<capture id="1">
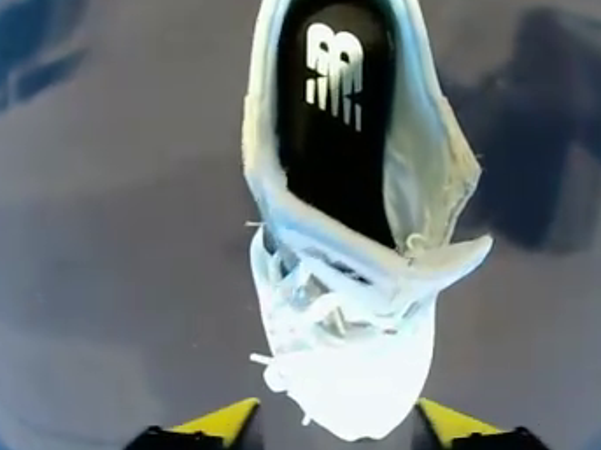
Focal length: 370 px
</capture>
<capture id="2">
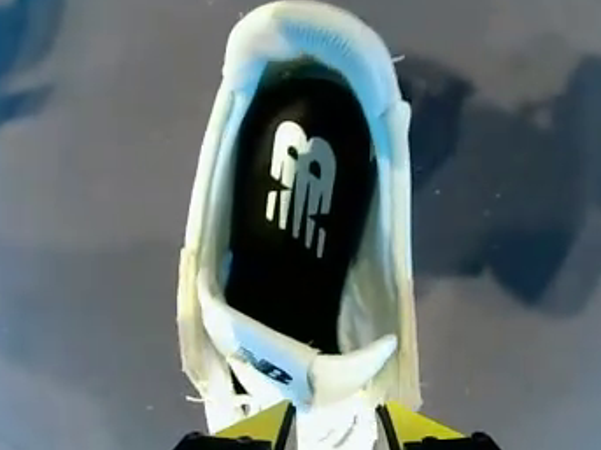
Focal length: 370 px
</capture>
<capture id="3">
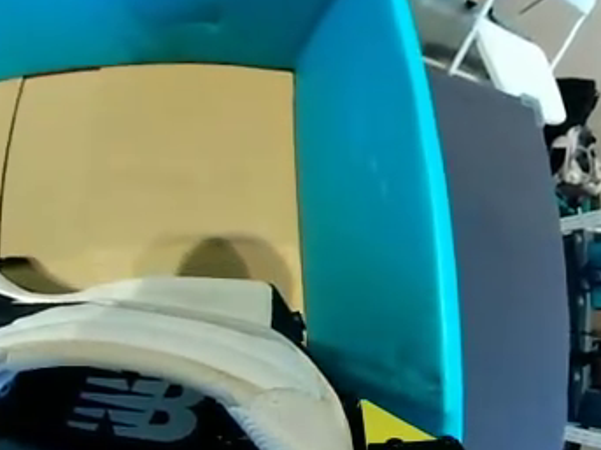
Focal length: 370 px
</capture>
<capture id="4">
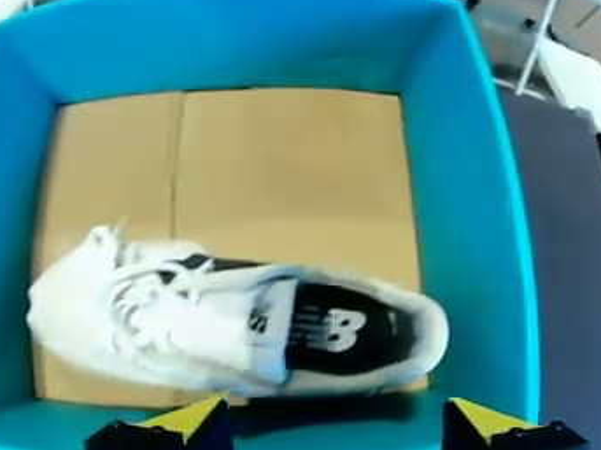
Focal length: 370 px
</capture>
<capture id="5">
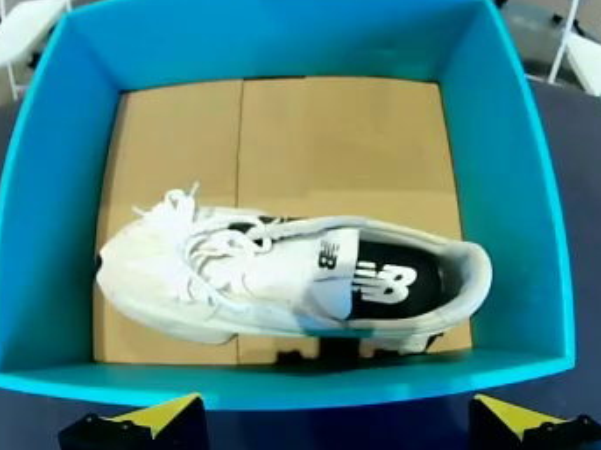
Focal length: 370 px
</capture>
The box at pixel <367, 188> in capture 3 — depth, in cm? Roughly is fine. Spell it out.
Sixteen centimetres

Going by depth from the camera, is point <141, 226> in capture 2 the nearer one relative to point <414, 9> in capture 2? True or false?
False

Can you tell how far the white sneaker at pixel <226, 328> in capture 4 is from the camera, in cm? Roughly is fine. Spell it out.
Eighteen centimetres

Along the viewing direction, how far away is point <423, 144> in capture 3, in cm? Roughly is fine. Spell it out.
Thirteen centimetres

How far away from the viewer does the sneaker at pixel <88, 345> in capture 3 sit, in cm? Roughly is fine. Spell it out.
Seven centimetres

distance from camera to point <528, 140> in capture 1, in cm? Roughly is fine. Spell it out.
Twenty-two centimetres

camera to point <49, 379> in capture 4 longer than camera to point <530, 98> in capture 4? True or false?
False

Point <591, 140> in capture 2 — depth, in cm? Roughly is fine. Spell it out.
Eighteen centimetres

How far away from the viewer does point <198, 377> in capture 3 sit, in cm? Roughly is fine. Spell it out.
Seven centimetres

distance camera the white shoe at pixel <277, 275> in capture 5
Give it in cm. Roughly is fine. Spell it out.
Twenty-two centimetres

